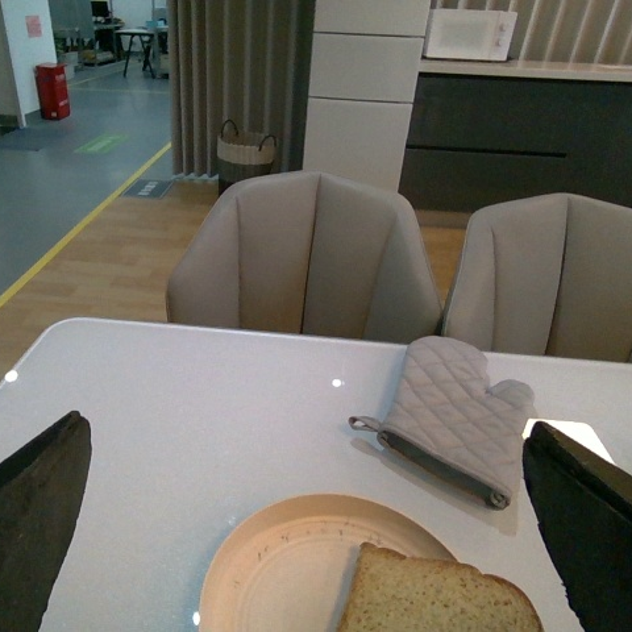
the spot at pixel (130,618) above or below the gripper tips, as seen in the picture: below
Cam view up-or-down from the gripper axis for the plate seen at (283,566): down
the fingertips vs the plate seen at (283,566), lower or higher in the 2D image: higher
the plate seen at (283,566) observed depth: 45.4 cm
